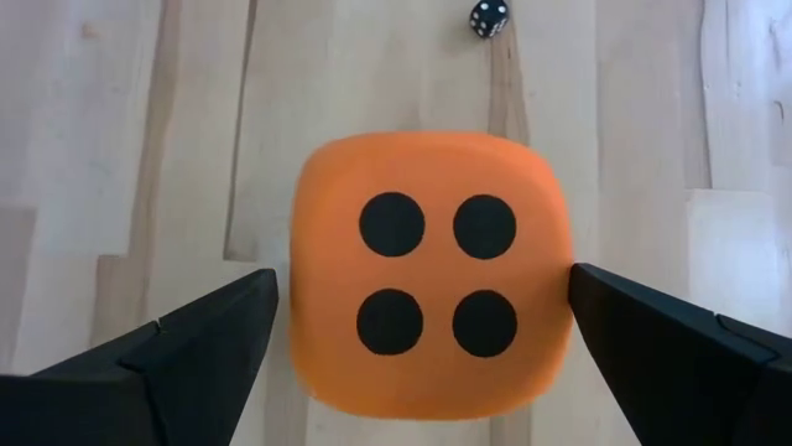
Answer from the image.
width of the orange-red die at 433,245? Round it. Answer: 3 in
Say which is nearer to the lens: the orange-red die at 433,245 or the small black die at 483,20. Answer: the orange-red die
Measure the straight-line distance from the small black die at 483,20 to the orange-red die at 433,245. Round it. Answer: 5 in
